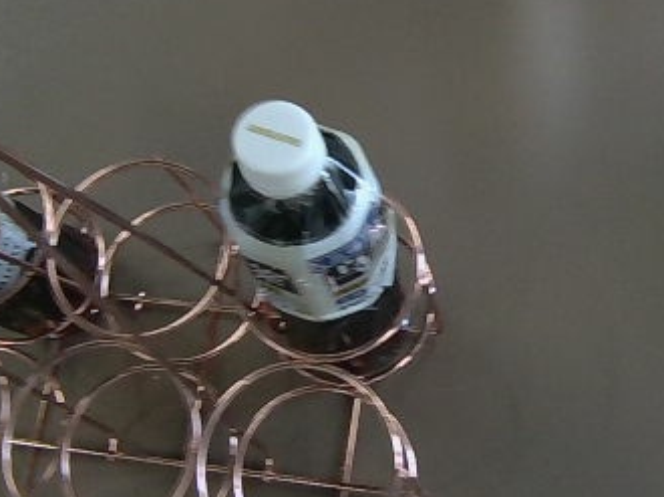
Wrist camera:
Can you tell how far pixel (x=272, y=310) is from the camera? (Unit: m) 0.451m.
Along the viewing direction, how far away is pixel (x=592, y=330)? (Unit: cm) 49.3cm.
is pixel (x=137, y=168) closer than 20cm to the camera No.
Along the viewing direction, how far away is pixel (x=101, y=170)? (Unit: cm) 57.0cm.
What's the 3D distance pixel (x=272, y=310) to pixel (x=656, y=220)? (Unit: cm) 22.1cm.
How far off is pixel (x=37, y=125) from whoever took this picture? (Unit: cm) 58.7cm.
